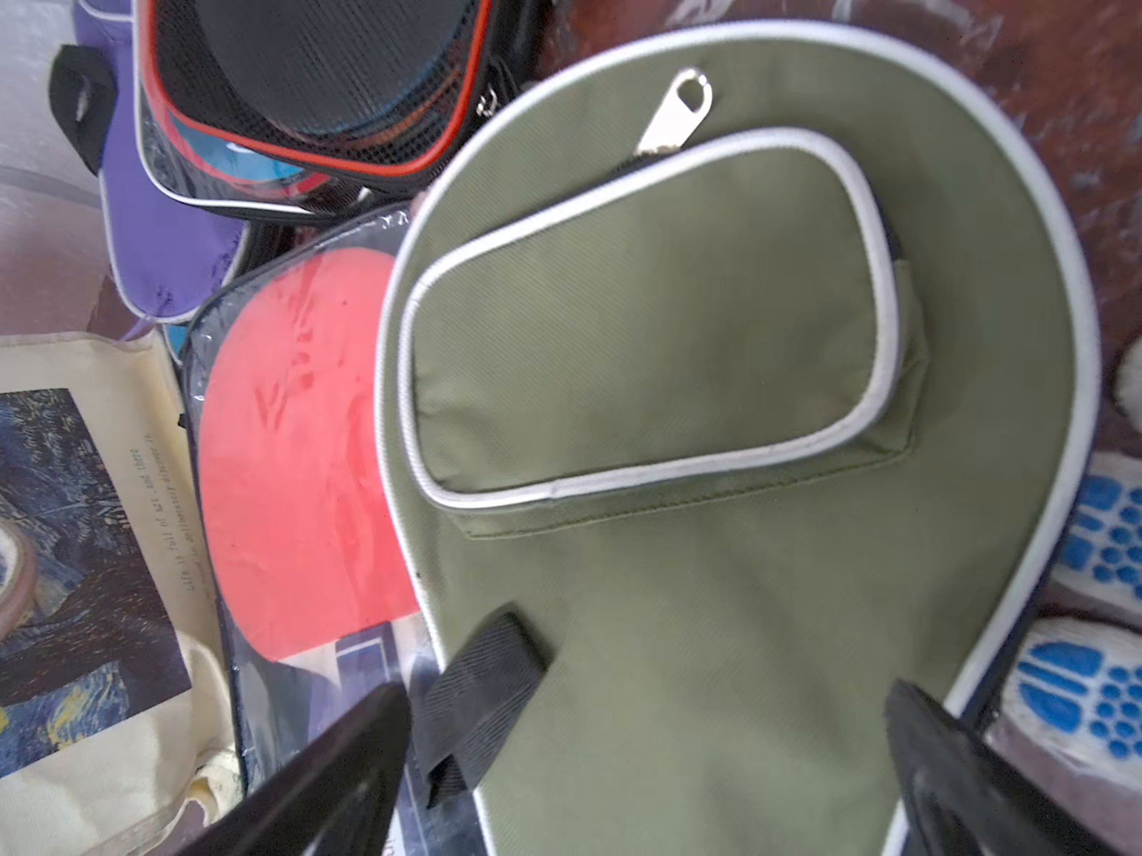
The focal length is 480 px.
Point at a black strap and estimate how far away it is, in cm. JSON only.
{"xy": [483, 705], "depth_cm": 14.0}
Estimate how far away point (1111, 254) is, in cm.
10.7
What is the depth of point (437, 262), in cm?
15.6
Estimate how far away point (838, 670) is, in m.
0.111
